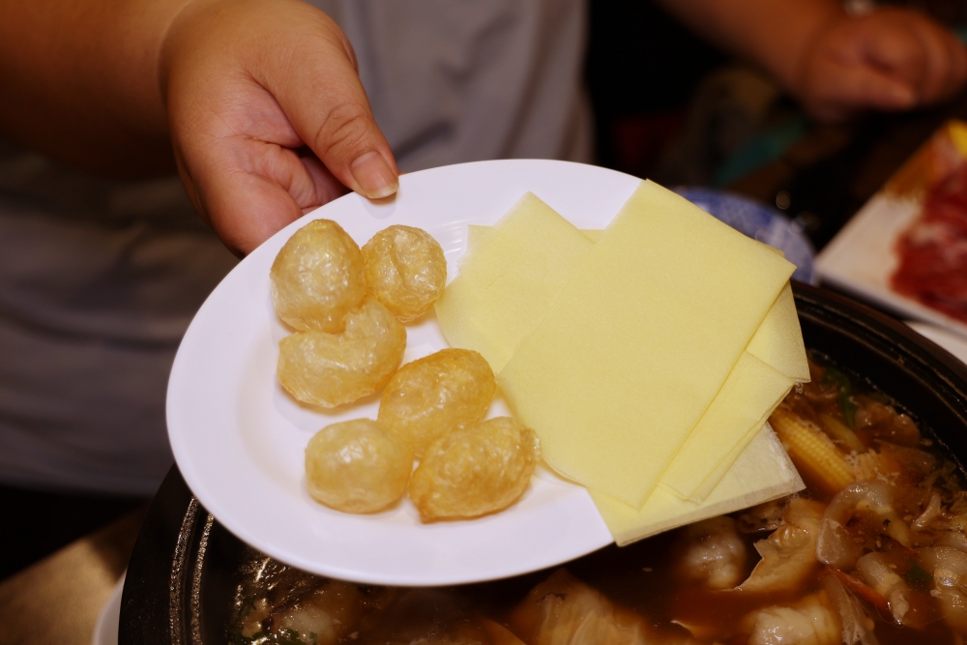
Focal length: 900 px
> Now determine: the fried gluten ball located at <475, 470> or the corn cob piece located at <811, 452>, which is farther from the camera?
corn cob piece
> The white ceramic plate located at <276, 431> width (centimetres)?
19.4
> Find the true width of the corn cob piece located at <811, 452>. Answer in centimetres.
2.1
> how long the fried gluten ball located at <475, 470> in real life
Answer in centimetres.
5.4
